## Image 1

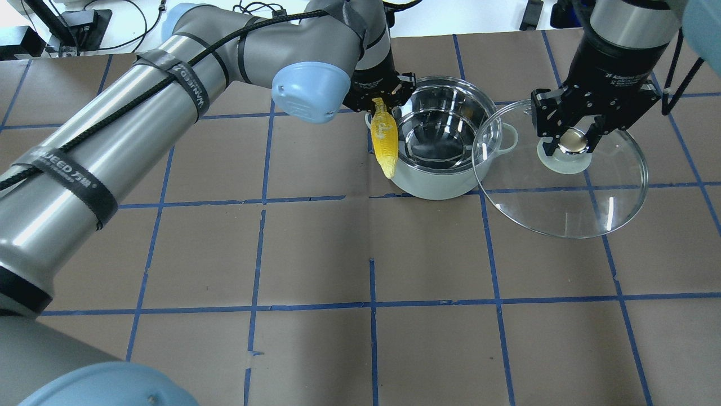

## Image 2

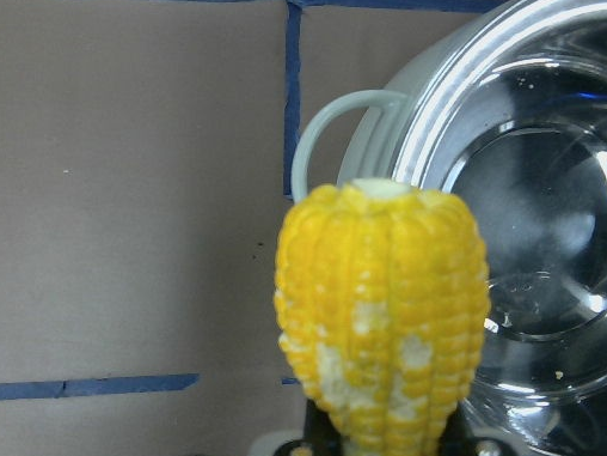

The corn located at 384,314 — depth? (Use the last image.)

approximately 0.121 m

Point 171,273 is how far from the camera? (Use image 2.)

approximately 0.349 m

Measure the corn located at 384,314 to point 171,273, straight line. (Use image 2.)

approximately 0.249 m

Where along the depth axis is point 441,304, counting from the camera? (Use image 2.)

approximately 0.123 m

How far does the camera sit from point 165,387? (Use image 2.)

approximately 0.354 m

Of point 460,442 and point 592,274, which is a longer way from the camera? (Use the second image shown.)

point 592,274

